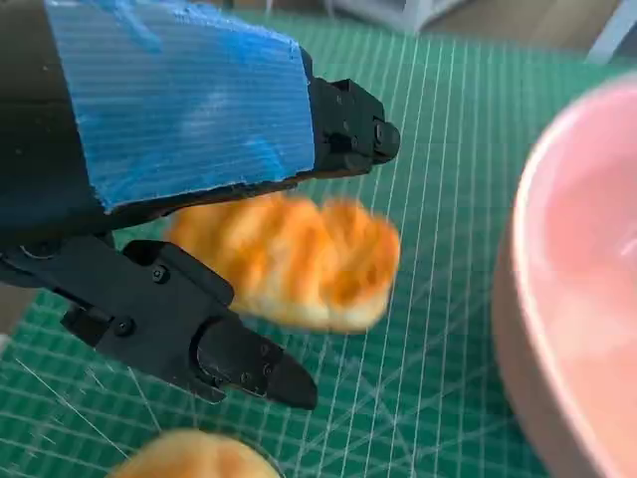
Q1. What's the range from the camera to pixel (142, 396)?
A. 0.265 m B. 0.386 m C. 0.181 m D. 0.124 m
A1. C. 0.181 m

Q2. Can you estimate how far pixel (53, 367) is from pixel (423, 323)?
A. 0.049 m B. 0.356 m C. 0.095 m D. 0.184 m
A2. D. 0.184 m

Q3. how far away is pixel (53, 367) from the camera in this shot
A. 0.382 m B. 0.189 m
A3. B. 0.189 m

Q4. Which is further into the scene, pixel (441, 191) or pixel (428, 443)?
A. pixel (441, 191) B. pixel (428, 443)
A4. A. pixel (441, 191)

Q5. Straight-line distance, pixel (543, 115) to pixel (441, 191)?
A. 0.034 m B. 0.072 m C. 0.105 m D. 0.050 m
A5. C. 0.105 m

